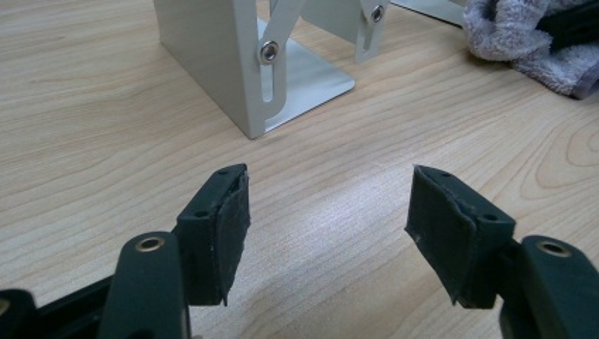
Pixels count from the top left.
* **viewer distance to the spot at (502,273):** 6.8 cm
* **viewer distance to the spot at (78,204):** 14.2 cm
* **viewer distance to the spot at (137,57):** 22.4 cm
* **viewer distance to the spot at (428,192):** 8.8 cm
* **viewer distance to the spot at (150,65):** 21.7 cm
